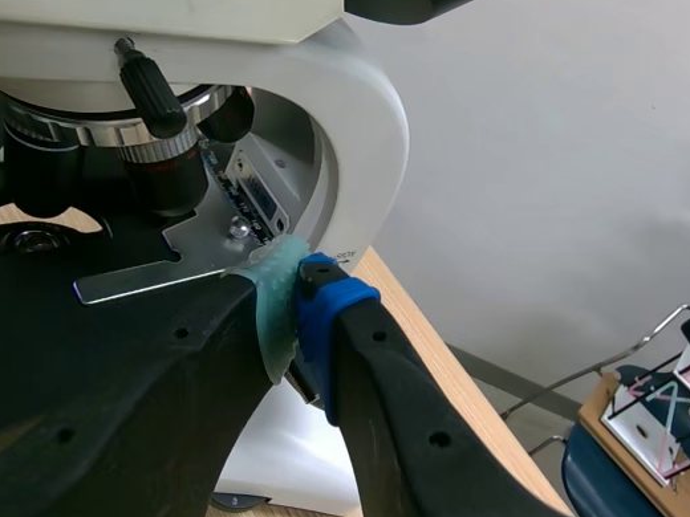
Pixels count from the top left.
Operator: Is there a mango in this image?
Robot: no
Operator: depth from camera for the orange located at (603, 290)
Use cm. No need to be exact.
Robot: no orange visible
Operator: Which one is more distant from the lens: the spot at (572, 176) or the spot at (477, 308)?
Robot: the spot at (477, 308)
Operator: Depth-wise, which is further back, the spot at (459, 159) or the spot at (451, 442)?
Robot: the spot at (459, 159)
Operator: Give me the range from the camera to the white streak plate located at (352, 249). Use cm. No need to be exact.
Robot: not in frame
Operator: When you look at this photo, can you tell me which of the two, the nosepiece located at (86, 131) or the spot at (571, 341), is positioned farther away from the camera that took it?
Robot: the spot at (571, 341)
